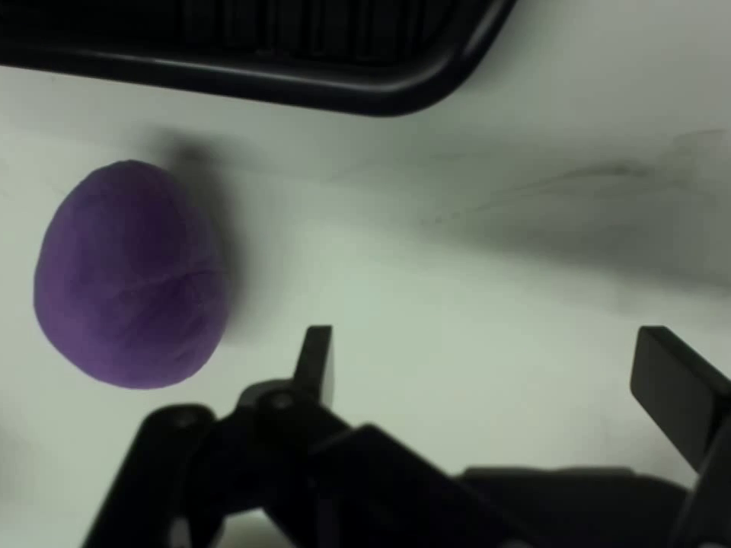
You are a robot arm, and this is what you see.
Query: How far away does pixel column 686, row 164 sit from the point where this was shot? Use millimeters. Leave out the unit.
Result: 171
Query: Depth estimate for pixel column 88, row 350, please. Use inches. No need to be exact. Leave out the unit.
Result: 8
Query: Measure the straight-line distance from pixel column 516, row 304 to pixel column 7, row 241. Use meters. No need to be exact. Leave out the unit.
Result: 0.25
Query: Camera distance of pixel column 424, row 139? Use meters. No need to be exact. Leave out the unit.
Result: 0.20
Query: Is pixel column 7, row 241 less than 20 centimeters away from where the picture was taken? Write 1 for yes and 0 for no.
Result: 0
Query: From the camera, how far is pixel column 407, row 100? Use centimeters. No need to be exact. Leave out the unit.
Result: 18
